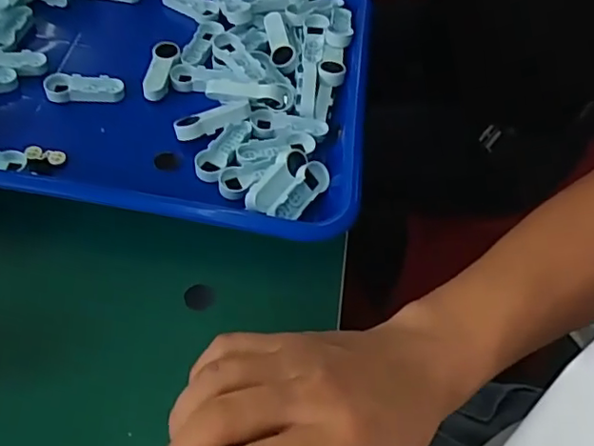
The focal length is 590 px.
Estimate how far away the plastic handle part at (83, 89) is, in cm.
38.8
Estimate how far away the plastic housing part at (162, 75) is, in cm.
40.1
